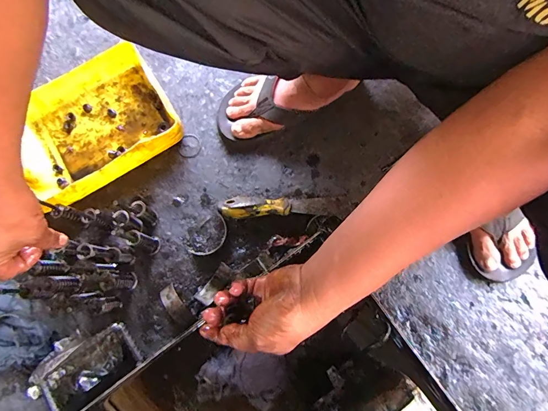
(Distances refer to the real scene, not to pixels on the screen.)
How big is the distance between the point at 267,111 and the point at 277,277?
0.952 ft

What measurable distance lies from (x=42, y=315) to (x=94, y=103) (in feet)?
1.141

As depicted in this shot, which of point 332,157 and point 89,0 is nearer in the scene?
point 89,0

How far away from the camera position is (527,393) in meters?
0.479

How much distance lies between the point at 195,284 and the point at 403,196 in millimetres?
356

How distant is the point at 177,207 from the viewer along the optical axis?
1.804 ft

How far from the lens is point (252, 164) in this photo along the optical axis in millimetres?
562

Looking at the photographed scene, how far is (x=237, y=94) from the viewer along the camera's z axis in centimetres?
56.4

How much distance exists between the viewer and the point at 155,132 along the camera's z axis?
1.896 feet

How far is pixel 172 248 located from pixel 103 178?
15.0 cm

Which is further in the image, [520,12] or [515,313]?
[515,313]

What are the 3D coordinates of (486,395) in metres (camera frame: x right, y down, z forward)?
(0.293, 0.263, 0.477)

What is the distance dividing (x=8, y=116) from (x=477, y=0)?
34.6 centimetres

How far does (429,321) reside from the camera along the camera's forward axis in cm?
50.4

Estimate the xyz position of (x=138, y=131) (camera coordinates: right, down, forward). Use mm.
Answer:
(-226, -124, 578)

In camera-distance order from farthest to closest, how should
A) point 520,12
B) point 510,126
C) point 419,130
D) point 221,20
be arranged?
point 419,130 → point 221,20 → point 510,126 → point 520,12

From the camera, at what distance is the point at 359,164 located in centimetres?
55.6

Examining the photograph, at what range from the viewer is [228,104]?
22.15 inches

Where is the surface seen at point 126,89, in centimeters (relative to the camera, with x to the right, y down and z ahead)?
(-25.4, -20.0, 59.4)

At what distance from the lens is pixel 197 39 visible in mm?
268

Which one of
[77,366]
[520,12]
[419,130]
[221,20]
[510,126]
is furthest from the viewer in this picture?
[419,130]

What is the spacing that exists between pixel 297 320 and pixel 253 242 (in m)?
0.242

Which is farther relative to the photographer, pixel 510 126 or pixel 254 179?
pixel 254 179
